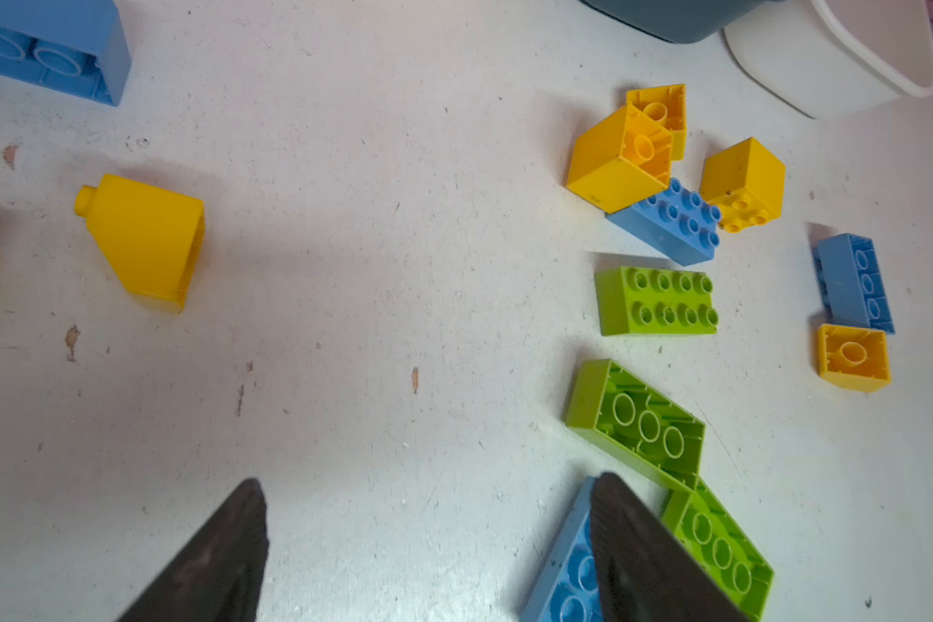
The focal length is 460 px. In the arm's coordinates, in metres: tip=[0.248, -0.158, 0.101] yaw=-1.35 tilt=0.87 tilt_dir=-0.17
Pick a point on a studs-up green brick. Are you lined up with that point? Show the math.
Studs-up green brick: at (651, 300)
Going straight down, the gripper lands at: (316, 465)
Offset right in the image ≈ 0.161 m
Offset up in the image ≈ 0.067 m
Image right, in the arm's axes = (cos(yaw), sin(yaw)) = (cos(-1.35), sin(-1.35)) = (0.219, -0.976)
Image up, in the arm's axes = (-sin(yaw), cos(yaw)) = (0.976, 0.219)
Move = offset right × image right + offset up × image up = 0.161 × (0.219, -0.976) + 0.067 × (0.976, 0.219) = (0.101, -0.142) m
Goal = tip + move = (0.248, -0.158) + (0.101, -0.142) = (0.349, -0.300) m
Distance to move = √(0.101² + (-0.142)²) = 0.174 m
Lined up (within 0.02 m)? 0.174 ≥ 0.02, so no
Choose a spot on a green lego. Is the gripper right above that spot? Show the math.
Green lego: at (697, 520)
Going straight down, the gripper lands at: (316, 465)
Offset right in the image ≈ 0.189 m
Offset up in the image ≈ -0.031 m
Image right, in the arm's axes = (cos(yaw), sin(yaw)) = (cos(-1.35), sin(-1.35)) = (0.219, -0.976)
Image up, in the arm's axes = (-sin(yaw), cos(yaw)) = (0.976, 0.219)
Move = offset right × image right + offset up × image up = 0.189 × (0.219, -0.976) + (-0.031) × (0.976, 0.219) = (0.011, -0.191) m
Goal = tip + move = (0.248, -0.158) + (0.011, -0.191) = (0.259, -0.349) m
Distance to move = √(0.011² + (-0.191)²) = 0.191 m
Lined up (within 0.02 m)? 0.191 ≥ 0.02, so no
